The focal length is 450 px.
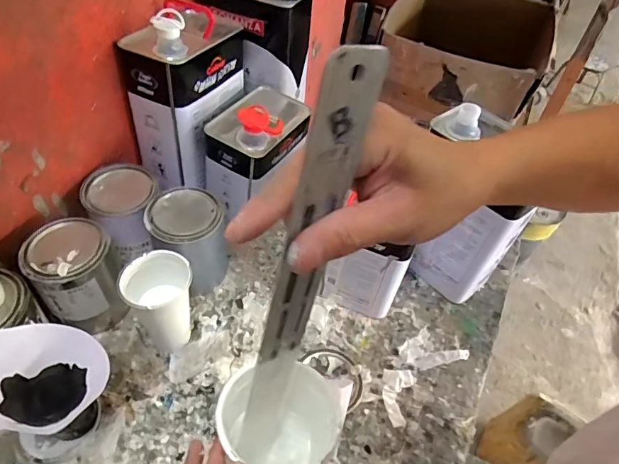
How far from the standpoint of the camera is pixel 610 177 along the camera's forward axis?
1.048 feet

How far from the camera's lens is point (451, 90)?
99.0 cm

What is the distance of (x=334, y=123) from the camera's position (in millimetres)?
178

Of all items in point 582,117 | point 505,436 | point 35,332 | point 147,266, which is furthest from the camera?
point 505,436

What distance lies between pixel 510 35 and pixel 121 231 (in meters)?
1.228

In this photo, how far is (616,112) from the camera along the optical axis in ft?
1.048

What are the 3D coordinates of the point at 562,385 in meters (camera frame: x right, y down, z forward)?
(0.829, 0.504, 1.484)

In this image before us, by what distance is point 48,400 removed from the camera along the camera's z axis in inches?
19.67

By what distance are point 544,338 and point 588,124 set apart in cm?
151.9

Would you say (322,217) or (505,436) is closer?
(322,217)

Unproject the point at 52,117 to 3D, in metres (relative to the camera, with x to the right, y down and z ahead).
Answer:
(-0.332, -0.147, 0.570)

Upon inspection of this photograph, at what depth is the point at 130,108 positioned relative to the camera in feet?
2.173

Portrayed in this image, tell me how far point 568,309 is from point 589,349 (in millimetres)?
153

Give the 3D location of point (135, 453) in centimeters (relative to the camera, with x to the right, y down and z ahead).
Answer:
(-20.5, 26.2, 53.0)

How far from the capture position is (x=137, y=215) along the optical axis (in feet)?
2.120

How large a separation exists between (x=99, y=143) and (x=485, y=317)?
0.647m

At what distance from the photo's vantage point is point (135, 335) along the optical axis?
2.062 feet

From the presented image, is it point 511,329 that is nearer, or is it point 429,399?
point 429,399

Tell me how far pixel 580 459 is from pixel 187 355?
1.492 feet

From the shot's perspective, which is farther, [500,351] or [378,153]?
[500,351]

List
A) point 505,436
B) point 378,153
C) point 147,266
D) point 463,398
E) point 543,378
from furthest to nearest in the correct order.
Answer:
point 543,378, point 505,436, point 463,398, point 147,266, point 378,153

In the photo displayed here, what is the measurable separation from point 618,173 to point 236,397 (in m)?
0.320

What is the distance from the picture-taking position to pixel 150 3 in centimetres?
63.1
